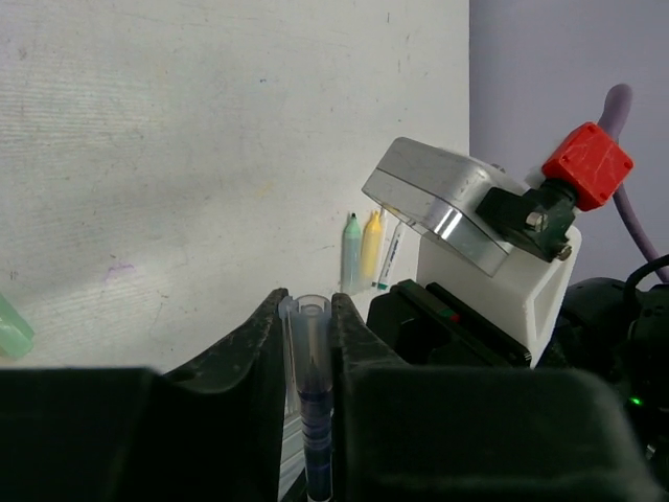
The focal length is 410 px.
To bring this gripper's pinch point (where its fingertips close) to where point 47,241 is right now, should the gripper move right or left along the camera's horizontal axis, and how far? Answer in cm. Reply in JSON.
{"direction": "left", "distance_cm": 19.9}

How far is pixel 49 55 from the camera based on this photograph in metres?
0.28

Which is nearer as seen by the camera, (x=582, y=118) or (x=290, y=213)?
(x=290, y=213)

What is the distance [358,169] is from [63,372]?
495mm

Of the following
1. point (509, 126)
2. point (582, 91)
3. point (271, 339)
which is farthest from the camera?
point (509, 126)

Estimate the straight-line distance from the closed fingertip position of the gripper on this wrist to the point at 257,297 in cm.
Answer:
29.4

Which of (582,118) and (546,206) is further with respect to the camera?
(582,118)

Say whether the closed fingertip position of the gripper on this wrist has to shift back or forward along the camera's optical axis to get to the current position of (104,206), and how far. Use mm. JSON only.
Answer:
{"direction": "forward", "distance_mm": 170}

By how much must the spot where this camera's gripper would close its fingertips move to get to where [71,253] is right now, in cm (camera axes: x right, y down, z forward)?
(-18.8, -1.8, 15.9)

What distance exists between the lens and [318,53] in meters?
0.45

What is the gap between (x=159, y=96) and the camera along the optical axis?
33.7cm

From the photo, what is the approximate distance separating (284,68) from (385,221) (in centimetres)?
23.2

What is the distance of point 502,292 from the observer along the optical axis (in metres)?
0.13

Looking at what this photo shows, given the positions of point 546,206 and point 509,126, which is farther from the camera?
point 509,126

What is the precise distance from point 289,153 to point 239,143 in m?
0.06

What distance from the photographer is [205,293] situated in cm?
39.1

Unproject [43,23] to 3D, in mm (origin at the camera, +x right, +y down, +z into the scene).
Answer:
(-194, -159, 278)

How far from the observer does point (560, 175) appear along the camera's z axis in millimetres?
109

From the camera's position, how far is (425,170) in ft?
0.41

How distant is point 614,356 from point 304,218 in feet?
1.10

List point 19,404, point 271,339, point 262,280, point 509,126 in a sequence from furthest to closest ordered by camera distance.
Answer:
point 509,126
point 262,280
point 271,339
point 19,404

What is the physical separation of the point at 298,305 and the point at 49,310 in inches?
10.48

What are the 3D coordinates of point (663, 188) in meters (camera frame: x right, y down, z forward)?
(0.462, -0.091, 0.557)

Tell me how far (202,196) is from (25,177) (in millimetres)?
133

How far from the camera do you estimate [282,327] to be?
0.12 meters

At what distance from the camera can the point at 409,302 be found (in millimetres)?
158

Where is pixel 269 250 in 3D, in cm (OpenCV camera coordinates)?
(-6.1, -0.5, 43.6)
